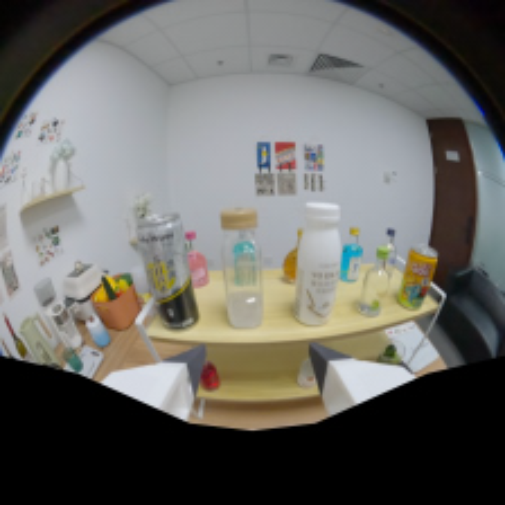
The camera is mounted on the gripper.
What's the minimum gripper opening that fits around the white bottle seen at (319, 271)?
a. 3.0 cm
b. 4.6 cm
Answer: b
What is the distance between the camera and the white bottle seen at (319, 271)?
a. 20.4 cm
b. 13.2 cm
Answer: a
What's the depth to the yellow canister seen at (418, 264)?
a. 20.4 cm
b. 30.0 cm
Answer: a
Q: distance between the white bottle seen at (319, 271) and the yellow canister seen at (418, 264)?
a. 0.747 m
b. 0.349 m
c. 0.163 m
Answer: c
